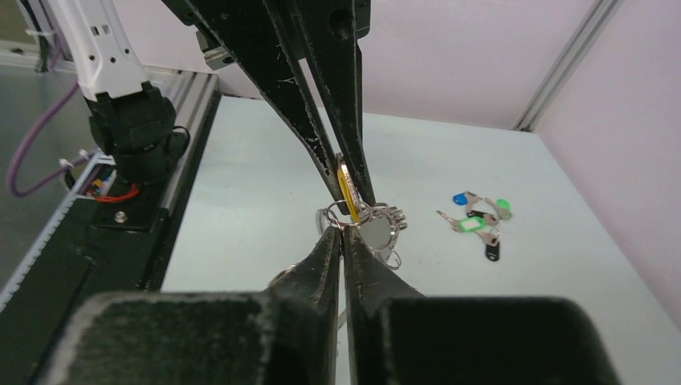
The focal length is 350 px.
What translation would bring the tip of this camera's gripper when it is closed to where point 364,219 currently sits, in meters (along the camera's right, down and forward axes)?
(0.009, -0.007, -0.007)

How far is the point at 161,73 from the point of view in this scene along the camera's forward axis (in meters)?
0.691

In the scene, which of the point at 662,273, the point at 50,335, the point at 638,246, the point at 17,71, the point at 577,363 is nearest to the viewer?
the point at 577,363

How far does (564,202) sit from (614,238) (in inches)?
3.83

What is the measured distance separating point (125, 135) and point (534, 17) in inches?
28.87

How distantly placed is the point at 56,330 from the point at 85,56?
28.0cm

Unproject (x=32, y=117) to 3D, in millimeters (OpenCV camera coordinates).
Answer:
(-495, -122, 545)

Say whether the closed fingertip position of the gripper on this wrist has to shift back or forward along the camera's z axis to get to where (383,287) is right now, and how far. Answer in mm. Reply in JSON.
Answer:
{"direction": "back", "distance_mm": 68}

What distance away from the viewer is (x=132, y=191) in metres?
0.467

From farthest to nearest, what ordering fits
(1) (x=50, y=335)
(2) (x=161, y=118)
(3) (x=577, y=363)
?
(2) (x=161, y=118)
(1) (x=50, y=335)
(3) (x=577, y=363)

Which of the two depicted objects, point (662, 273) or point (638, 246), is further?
point (638, 246)

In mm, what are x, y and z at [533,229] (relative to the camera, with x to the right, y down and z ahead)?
(318, 60, 574)

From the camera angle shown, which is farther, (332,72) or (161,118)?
(161,118)

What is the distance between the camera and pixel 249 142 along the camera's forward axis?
59.8 cm

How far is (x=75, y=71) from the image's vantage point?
25.27 inches

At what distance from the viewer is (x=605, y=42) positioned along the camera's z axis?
0.647 metres

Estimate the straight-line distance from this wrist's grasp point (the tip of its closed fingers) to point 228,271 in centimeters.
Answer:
32.3

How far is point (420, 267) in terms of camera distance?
48.3 cm

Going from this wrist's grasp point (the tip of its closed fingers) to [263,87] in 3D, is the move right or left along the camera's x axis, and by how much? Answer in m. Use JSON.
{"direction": "left", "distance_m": 0.026}

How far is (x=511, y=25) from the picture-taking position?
67.5 cm

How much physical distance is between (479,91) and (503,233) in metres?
0.373

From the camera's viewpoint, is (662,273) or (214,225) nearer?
(214,225)

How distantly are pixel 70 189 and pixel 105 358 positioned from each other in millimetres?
558

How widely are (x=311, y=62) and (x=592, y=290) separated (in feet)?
1.900

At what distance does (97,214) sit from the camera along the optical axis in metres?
0.440

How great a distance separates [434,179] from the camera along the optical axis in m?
0.618

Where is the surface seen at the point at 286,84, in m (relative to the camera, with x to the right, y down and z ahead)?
(-0.019, -0.037, 0.115)
